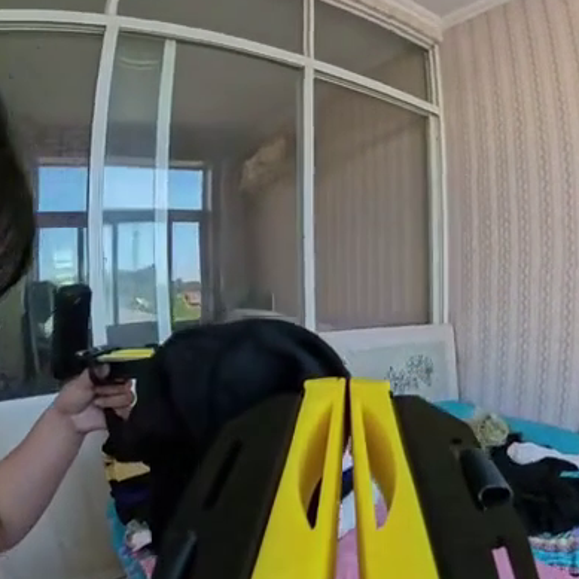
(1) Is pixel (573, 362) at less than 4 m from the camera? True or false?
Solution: True
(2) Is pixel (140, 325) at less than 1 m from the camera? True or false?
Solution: False
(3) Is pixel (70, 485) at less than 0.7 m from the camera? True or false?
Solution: False
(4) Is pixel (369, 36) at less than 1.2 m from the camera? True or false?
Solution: False
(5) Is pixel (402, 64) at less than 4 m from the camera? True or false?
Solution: True
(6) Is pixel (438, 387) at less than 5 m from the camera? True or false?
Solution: True
